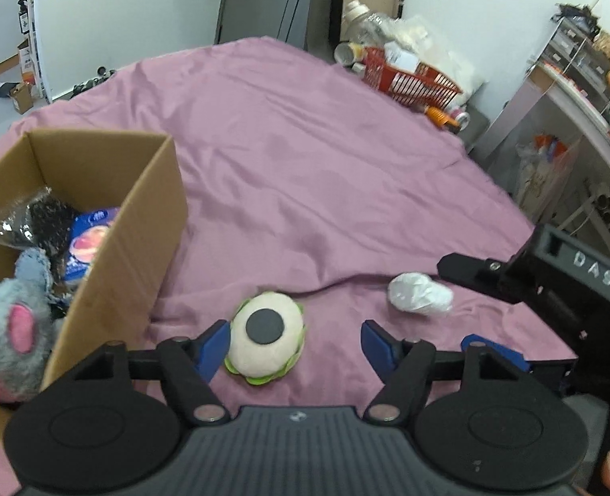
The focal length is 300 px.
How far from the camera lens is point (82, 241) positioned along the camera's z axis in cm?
17.4

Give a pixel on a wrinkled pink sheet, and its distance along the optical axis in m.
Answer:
(301, 155), 0.319 m

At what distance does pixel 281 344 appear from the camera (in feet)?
0.558

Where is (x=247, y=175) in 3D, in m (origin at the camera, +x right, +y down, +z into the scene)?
(-0.055, -0.069, 0.276)

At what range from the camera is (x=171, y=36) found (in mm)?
1070

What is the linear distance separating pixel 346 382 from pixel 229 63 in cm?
47.8

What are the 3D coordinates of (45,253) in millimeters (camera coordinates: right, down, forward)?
(-189, 2, 157)

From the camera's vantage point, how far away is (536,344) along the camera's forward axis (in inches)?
10.58

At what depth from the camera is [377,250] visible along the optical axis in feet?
0.821

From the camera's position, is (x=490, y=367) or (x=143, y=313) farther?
(x=143, y=313)

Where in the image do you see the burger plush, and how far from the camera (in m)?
(265, 339), 0.171 m

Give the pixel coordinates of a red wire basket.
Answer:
(411, 81)

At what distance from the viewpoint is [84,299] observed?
0.319 ft

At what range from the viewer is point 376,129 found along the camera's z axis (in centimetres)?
39.6

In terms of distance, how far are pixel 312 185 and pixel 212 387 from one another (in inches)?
8.08

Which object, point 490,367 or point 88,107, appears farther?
point 88,107

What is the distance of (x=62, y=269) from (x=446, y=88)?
0.651 m

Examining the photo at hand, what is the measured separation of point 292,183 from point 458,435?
26.4 centimetres

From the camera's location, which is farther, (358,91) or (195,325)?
(358,91)

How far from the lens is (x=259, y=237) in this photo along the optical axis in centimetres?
24.0
